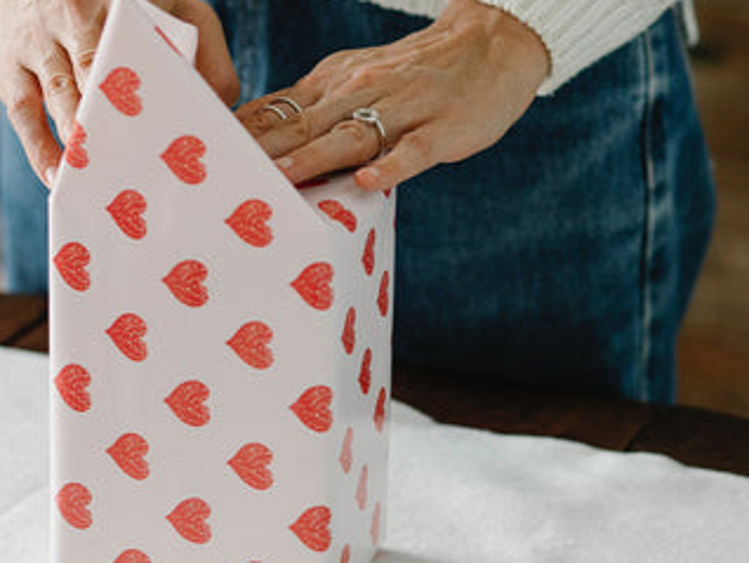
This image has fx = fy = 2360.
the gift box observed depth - 3.7 feet
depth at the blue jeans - 4.9 feet
